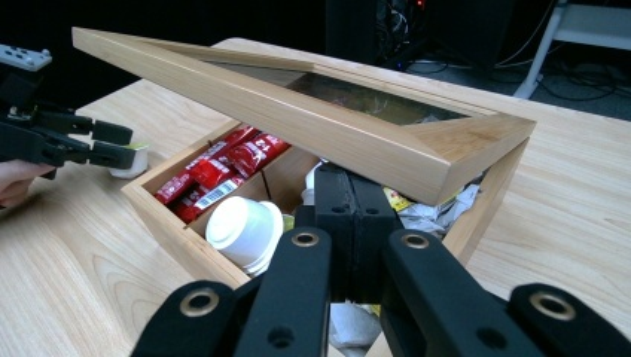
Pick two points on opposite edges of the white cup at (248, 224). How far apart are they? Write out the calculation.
Physical span ≈ 4.3 cm
Edges: (226, 255), (265, 202)
Span in pixels = √((265 − 226)² + (255 − 202)²) = 66 px
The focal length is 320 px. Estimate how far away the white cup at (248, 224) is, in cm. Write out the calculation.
Depth = focal length × physical span ÷ span in pixels = 320 × 4.3 ÷ 66 = 20.8 cm
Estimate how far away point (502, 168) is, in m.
0.211
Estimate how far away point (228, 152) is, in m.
0.264
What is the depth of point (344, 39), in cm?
138.8
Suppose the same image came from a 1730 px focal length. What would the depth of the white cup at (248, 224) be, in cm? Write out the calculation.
Depth = focal length × physical span ÷ span in pixels = 1730 × 4.3 ÷ 66 = 112.7 cm
